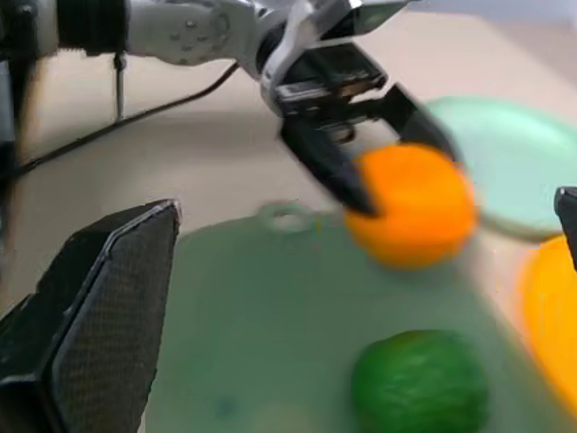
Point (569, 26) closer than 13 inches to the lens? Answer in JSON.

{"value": false}

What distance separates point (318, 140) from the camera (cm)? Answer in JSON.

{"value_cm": 29.7}

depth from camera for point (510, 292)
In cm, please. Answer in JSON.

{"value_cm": 34.6}

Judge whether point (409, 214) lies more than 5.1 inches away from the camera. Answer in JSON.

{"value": true}

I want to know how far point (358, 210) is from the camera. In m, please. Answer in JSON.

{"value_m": 0.286}

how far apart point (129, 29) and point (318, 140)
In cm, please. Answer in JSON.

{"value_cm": 12.8}

